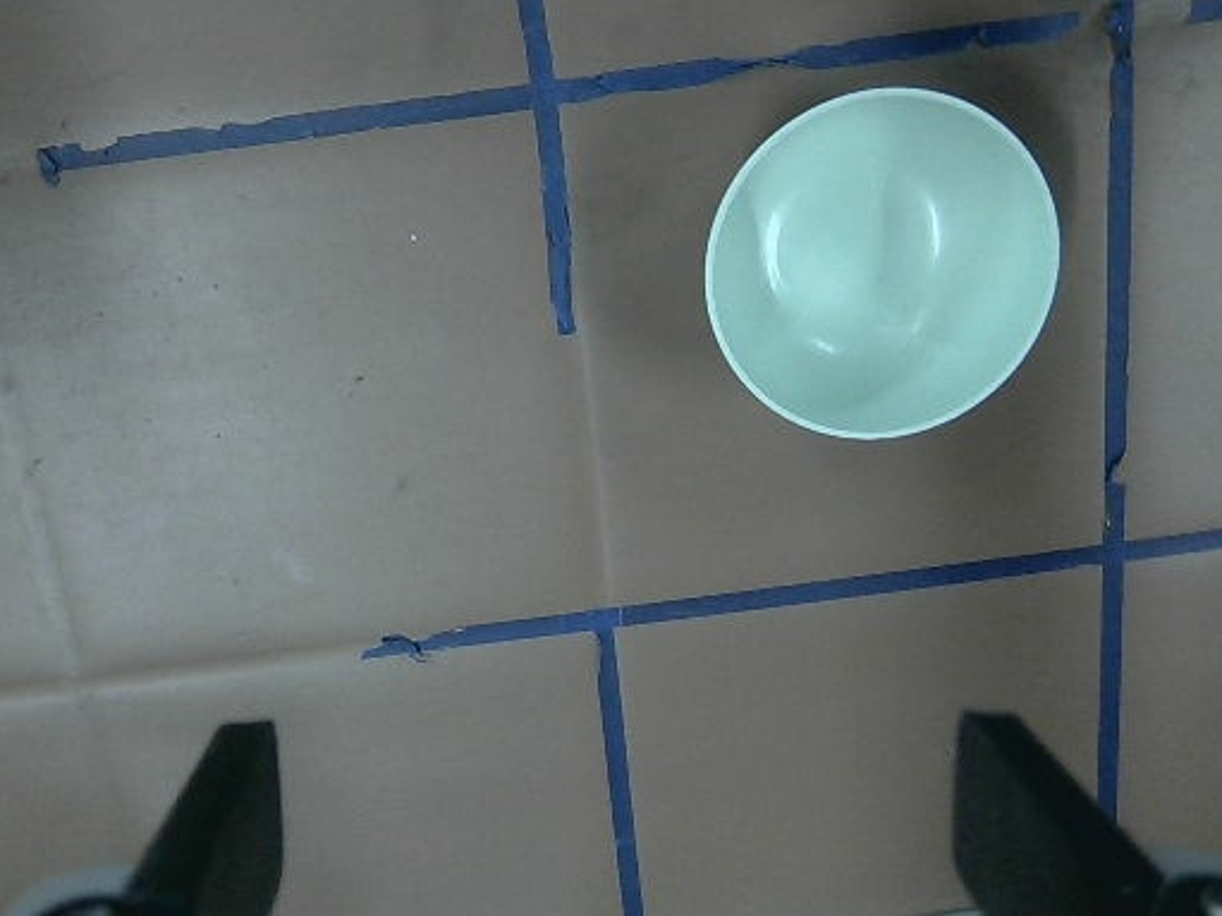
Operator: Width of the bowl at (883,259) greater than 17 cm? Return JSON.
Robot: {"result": false}
